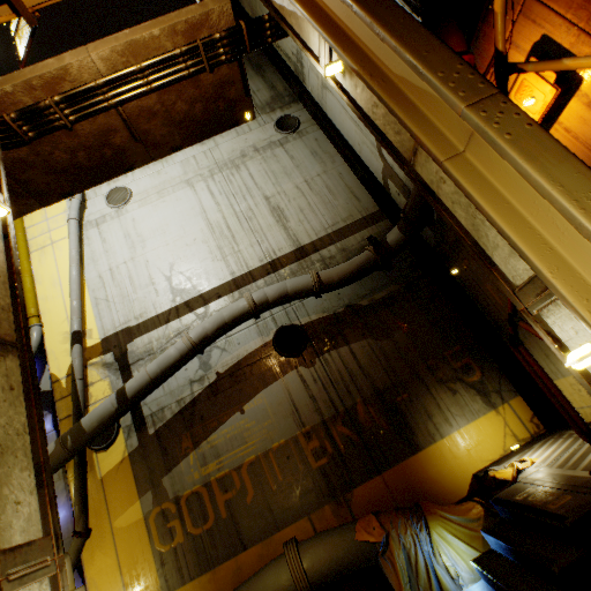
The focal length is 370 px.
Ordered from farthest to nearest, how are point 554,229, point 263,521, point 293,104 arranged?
point 293,104 > point 263,521 > point 554,229

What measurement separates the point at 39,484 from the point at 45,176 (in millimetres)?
5003

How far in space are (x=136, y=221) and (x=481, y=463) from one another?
10.4 metres

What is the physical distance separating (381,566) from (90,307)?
27.9 feet

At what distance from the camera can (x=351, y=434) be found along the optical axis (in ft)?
26.4

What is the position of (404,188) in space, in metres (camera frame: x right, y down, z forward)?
(2.61, -2.59, 8.77)

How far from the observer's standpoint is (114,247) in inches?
403

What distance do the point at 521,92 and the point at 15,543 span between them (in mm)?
6427

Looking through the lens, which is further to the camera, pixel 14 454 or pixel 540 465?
pixel 540 465

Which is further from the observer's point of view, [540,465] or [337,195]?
[337,195]

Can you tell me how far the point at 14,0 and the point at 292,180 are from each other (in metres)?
7.46

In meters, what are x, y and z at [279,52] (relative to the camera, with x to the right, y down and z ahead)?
(-0.54, -8.30, 12.01)

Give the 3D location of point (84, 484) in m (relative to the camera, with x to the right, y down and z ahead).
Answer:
(-4.31, 3.81, 7.74)

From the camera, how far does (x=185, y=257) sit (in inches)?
392

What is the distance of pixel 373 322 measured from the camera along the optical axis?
8.88m

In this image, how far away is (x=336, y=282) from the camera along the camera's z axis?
8.08 metres

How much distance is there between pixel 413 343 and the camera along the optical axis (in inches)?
340

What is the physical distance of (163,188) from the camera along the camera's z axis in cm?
1090

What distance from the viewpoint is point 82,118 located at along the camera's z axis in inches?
200

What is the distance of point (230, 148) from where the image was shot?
11301 mm

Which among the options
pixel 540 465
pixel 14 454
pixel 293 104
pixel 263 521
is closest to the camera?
pixel 14 454

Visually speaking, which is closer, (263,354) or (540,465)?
(540,465)

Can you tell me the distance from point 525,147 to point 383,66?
145 centimetres
